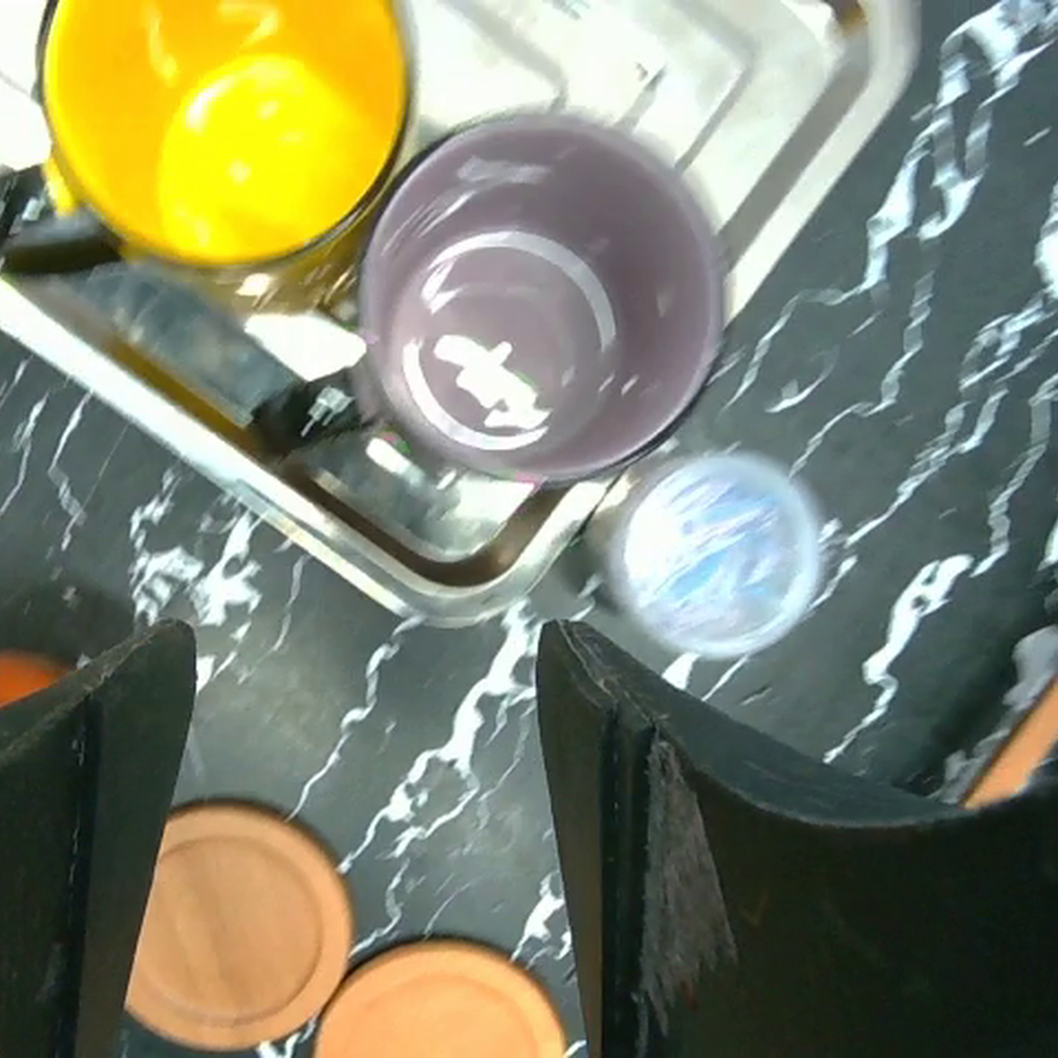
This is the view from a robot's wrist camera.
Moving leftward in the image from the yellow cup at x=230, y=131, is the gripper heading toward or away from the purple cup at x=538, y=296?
away from
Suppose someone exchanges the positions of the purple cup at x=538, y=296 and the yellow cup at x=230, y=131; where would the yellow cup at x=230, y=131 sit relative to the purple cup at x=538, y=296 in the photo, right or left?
right
